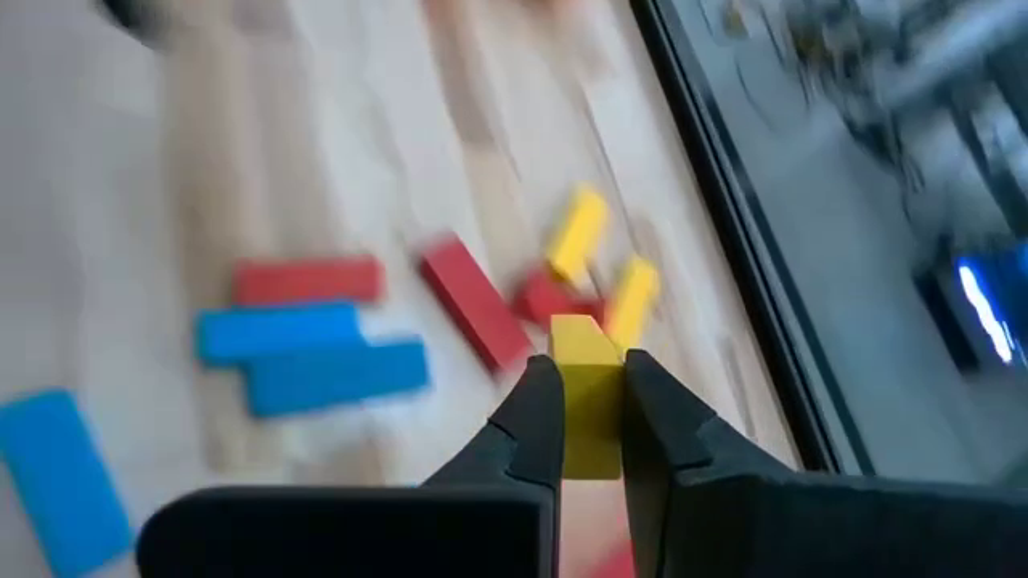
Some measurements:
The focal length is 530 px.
[request] Does moving the blue block located at x=48, y=451 to the image centre require decreasing its x-coordinate?
[reply] no
[request] Which edge should a side-to-side scan start from, right or left, if the blue block located at x=48, y=451 is meant to come ahead of the yellow block located at x=575, y=241?
[reply] left
[request] Which direction should the blue block located at x=48, y=451 be pushed, away from the camera or toward the camera, so it ends up the same distance from the lens as the red block located at x=469, y=297?
[reply] away from the camera
